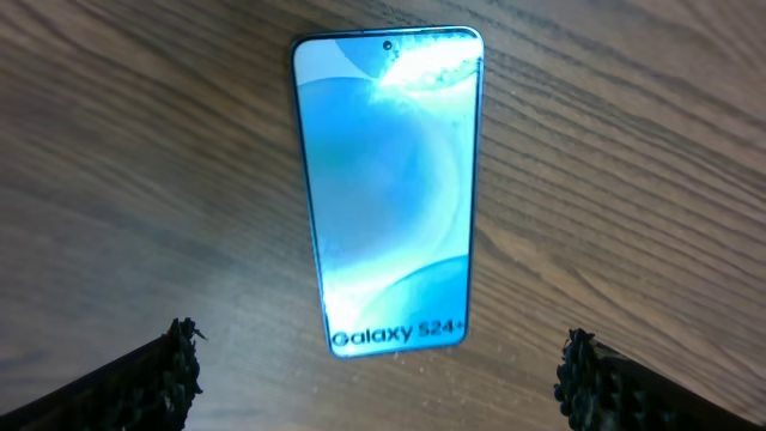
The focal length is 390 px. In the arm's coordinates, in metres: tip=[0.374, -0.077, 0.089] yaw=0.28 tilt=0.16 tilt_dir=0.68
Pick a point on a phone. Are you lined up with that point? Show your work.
Phone: at (387, 83)
Spot straight below the gripper: (352, 216)
Error right in the picture ≈ 0.014 m
Error up in the picture ≈ 0.057 m
Picture right, in the arm's axes = (cos(yaw), sin(yaw)) = (cos(0.28), sin(0.28)) = (0.961, 0.276)
Picture up, in the arm's axes = (-sin(yaw), cos(yaw)) = (-0.276, 0.961)
Move = error right · picture right + error up · picture up = 0.014 · (0.961, 0.276) + 0.057 · (-0.276, 0.961) = (-0.002, 0.059) m
Goal = tip + move = (0.374, -0.077) + (-0.002, 0.059) = (0.372, -0.018) m
Distance to move = √((-0.002)² + 0.059²) = 0.059 m
Lined up (within 0.02 m)? 0.059 ≥ 0.02, so no
